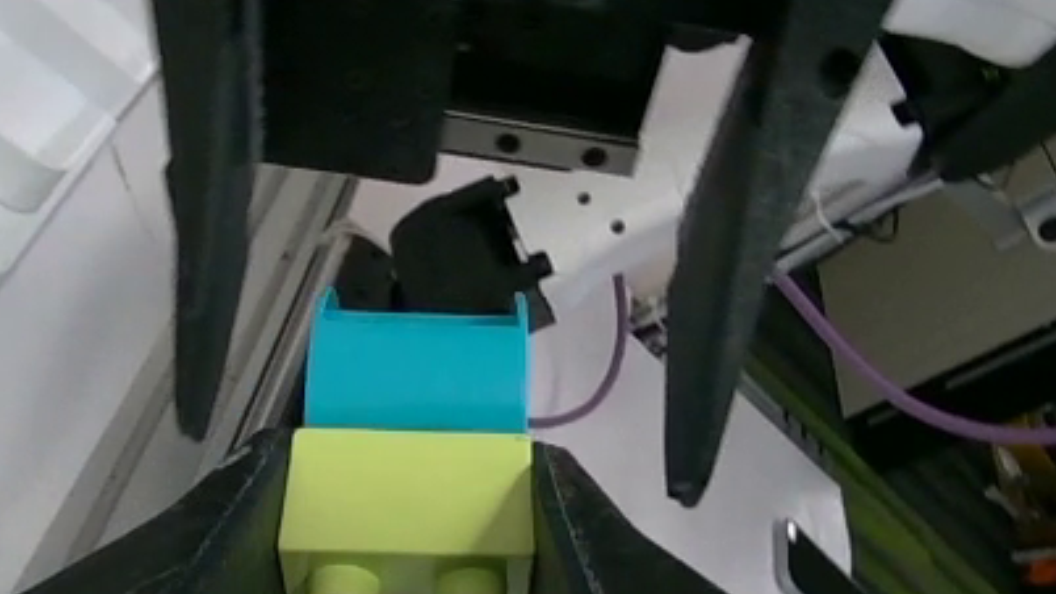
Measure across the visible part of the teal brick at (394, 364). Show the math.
True size ≈ 3.1 cm
Endpoints: (308, 364), (526, 364)
Size in the image = 526 - 308 = 218 px
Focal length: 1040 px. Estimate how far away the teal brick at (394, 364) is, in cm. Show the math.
Distance = focal length × true size / size in the image = 1040 × 3.1 / 218 = 14.8 cm
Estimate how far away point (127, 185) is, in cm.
56.4
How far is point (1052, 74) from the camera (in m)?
0.431
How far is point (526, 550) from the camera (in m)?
0.126
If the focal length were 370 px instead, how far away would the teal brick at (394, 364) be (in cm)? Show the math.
Distance = focal length × true size / size in the image = 370 × 3.1 / 218 = 5.3 cm
